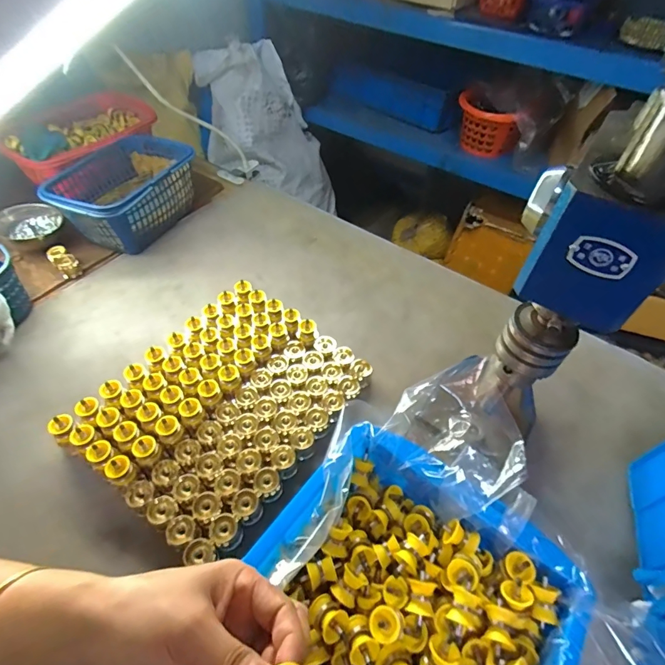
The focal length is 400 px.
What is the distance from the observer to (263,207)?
81.7cm

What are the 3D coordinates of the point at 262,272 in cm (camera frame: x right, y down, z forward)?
(-12.4, -10.6, 70.8)

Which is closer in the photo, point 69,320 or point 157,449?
point 157,449

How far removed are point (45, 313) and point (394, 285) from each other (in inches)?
22.40

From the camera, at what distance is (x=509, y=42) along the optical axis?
918 millimetres

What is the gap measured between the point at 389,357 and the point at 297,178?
2.676 feet

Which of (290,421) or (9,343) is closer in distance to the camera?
(290,421)

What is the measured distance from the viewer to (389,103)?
4.028ft

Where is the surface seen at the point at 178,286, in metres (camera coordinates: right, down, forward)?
(-0.270, -0.080, 0.696)

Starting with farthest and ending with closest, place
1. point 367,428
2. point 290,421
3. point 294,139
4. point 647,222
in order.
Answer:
point 294,139 > point 290,421 > point 367,428 > point 647,222

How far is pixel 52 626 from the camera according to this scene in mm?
227

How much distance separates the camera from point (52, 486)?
18.29 inches

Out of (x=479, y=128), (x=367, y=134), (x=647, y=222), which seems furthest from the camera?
(x=367, y=134)

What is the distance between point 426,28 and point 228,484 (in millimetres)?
1126

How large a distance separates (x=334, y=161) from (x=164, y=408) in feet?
4.319

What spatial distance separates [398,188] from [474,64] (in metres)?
0.688

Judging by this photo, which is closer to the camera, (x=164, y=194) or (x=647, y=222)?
(x=647, y=222)

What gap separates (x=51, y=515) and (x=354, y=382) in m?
0.390

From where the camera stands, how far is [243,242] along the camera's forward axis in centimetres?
76.0

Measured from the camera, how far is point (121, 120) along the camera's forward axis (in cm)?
85.3

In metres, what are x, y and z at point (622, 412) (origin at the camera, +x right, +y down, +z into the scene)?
(0.413, 0.114, 0.566)

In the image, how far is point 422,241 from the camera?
1558 millimetres

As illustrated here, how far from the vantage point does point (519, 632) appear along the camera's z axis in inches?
12.84
